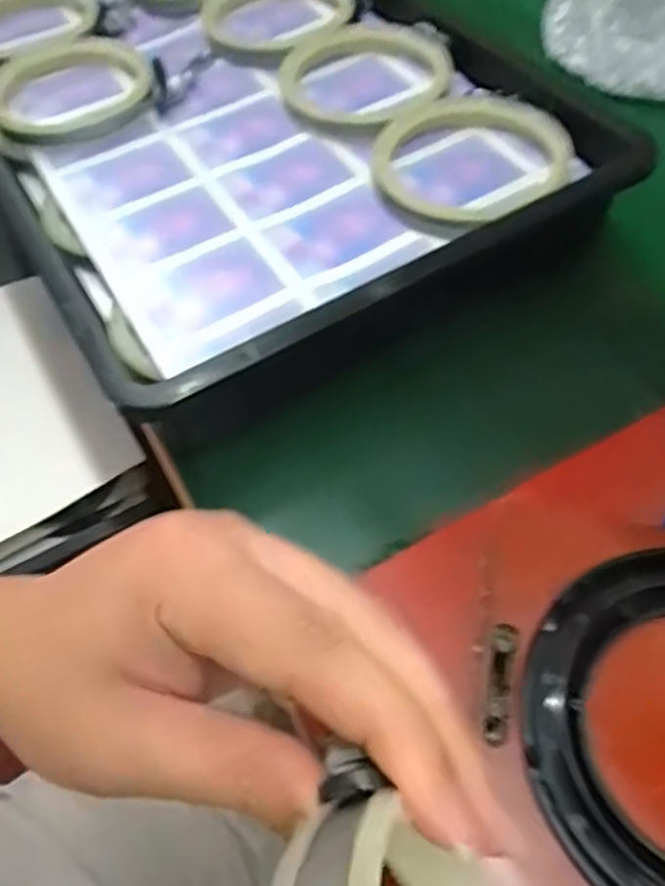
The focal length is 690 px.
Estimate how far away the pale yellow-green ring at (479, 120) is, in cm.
45.6
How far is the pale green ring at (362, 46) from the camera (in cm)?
51.4
